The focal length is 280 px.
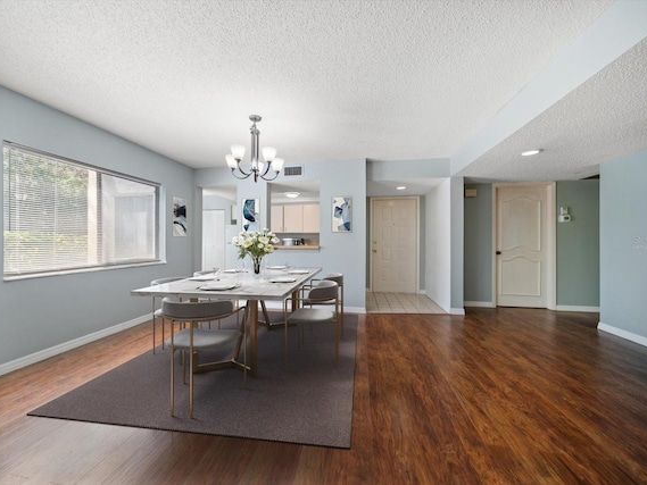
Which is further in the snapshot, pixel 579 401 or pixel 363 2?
pixel 579 401

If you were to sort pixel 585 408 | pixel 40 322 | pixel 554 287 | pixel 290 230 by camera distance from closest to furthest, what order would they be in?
pixel 585 408, pixel 40 322, pixel 554 287, pixel 290 230

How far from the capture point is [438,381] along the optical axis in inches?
97.4

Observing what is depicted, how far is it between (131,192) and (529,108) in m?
4.82

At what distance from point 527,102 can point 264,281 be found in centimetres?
287

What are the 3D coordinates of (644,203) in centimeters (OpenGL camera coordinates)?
(380, 46, -354)

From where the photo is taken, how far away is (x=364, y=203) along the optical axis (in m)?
4.88

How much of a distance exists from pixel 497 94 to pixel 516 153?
110cm

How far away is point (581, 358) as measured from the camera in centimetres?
305

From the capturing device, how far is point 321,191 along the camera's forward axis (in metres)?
5.00

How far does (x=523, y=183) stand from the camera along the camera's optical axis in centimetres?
524

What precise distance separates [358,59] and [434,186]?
3.97 meters

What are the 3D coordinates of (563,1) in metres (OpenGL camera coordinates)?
(1.37, 1.38, -1.69)

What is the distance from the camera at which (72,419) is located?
5.90 feet

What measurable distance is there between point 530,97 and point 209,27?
2619 millimetres

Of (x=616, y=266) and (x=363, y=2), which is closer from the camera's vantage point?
(x=363, y=2)

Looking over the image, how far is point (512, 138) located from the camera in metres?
2.99

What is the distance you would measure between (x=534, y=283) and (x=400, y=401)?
180 inches

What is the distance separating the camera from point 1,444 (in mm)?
1563

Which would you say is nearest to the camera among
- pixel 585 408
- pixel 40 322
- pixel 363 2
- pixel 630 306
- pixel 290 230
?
pixel 363 2

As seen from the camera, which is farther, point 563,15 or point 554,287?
point 554,287

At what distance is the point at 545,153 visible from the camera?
3.55 metres

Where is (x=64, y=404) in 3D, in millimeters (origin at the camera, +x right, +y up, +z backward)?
(-1849, -1157, -1951)
